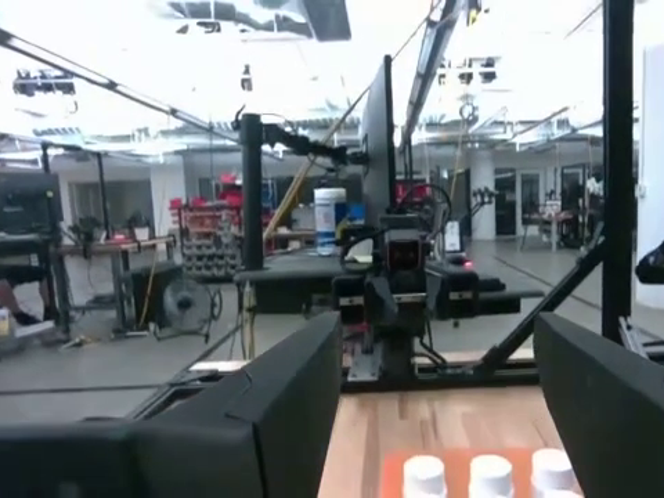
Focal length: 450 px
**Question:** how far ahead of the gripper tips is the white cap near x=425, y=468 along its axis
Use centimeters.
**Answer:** Around 21.0 centimeters

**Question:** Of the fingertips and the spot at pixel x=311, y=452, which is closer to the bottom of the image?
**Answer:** The spot at pixel x=311, y=452

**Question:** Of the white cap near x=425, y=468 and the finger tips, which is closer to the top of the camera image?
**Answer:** The finger tips

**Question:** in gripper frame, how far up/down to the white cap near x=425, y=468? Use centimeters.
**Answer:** 25.8 centimeters down

